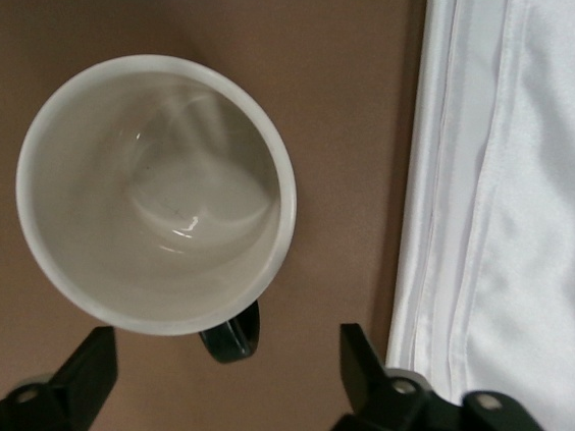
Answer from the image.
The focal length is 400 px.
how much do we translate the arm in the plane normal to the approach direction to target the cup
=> 4.0 cm to the left and 5.5 cm up, roughly.
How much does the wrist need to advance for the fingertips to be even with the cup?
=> 5.0 cm or so.
